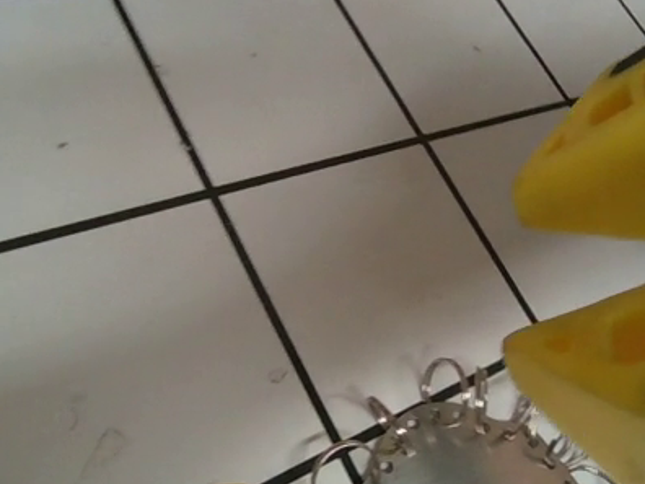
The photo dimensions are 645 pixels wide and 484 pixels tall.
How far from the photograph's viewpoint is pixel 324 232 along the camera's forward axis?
0.242 meters

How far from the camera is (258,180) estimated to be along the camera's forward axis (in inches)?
9.59

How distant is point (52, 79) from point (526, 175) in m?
0.173

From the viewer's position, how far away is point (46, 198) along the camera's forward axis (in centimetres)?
21.2

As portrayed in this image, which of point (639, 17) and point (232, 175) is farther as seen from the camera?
point (639, 17)

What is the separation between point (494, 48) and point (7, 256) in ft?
0.815

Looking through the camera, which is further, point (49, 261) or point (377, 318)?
point (377, 318)

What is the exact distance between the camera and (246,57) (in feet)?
0.888

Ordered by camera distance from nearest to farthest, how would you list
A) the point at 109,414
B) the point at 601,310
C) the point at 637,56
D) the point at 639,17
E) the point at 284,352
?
the point at 601,310, the point at 637,56, the point at 109,414, the point at 284,352, the point at 639,17

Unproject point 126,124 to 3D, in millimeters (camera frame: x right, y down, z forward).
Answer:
(-70, -42, 236)

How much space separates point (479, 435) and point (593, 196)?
11.0cm

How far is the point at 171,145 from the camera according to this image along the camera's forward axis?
238 mm

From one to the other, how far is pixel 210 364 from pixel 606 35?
0.306 meters

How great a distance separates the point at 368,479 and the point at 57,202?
134 millimetres

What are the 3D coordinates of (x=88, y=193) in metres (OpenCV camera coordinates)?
(-0.078, -0.016, 0.218)

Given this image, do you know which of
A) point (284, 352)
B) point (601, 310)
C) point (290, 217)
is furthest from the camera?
point (290, 217)

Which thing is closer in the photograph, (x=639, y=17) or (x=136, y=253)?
(x=136, y=253)

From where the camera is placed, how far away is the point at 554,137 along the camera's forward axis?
0.152m

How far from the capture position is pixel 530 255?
0.271 m

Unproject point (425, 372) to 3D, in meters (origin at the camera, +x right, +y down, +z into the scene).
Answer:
(0.037, 0.046, 0.226)

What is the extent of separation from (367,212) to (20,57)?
0.448ft

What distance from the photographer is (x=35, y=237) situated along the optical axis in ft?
0.672

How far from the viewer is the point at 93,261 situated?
20.7 cm
